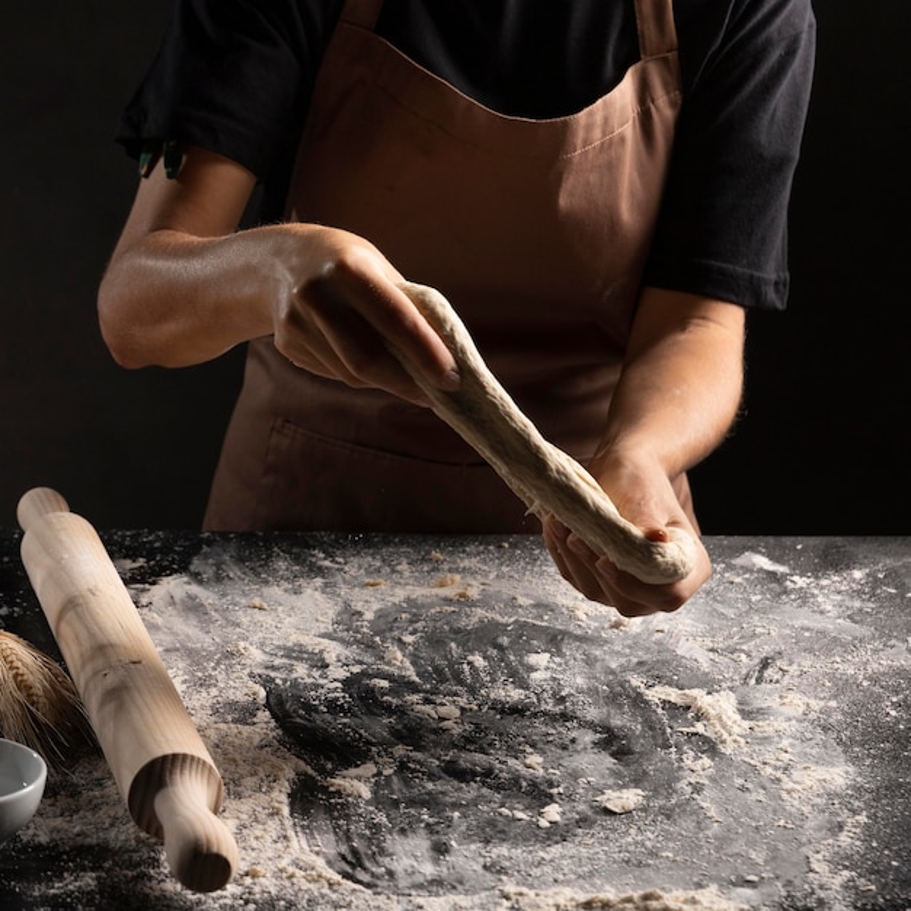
What's the distance from my viewpoint to the stretched dough located at [537, 454]? Roughly is fine. 1.6 metres
Is the surface at [706, 105] farther from the camera than the wooden rolling pin located at [125, 691], or is it the other way around? The surface at [706, 105]
Distance of the surface at [697, 777] from the lens? Roughly is fine. 1.6 metres
how far is it the wooden rolling pin located at [125, 691] to the stretched dough located at [537, 454]
Roughly is fine. 0.4 metres
What's the depth of the surface at [203, 636] in this frame? Roughly is fine. 1.8 metres
What's the camera depth reading for the surface at [441, 761]? Roughly is fine. 1.6 metres
